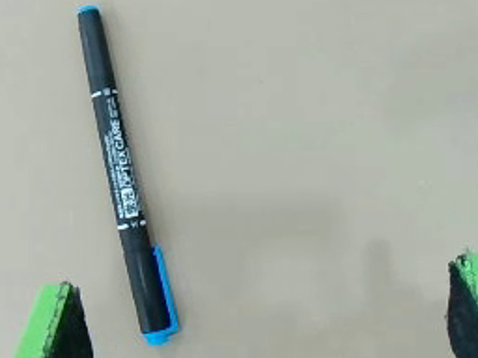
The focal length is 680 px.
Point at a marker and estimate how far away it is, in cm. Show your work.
Pixel: (144, 258)
Edges: (84, 6), (163, 342)
Span in pixels = √((163 - 84)² + (342 - 6)²) = 345 px
Real span ≈ 13.2 cm
Distance from the camera = focal length · real span / span in pixels = 680 · 13.2 / 345 = 26.0 cm
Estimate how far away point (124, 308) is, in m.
0.253
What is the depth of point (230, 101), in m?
0.254
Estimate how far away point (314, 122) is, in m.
0.248
